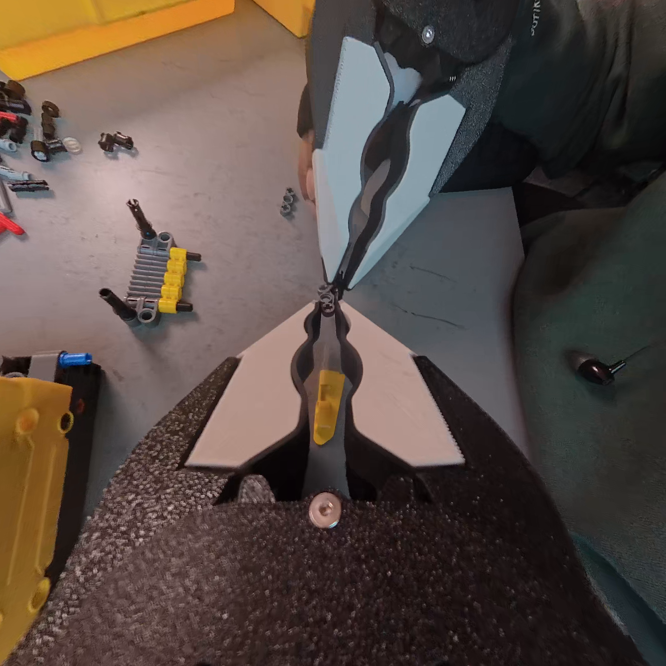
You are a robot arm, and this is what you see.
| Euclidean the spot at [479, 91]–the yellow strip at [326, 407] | 17.1 cm |
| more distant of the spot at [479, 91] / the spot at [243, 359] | the spot at [479, 91] |
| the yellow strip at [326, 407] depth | 15.0 cm |
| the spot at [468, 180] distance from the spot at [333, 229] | 16.8 cm |
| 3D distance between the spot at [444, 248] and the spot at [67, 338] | 24.2 cm |
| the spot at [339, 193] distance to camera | 13.5 cm |
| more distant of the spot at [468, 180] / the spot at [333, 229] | the spot at [468, 180] |
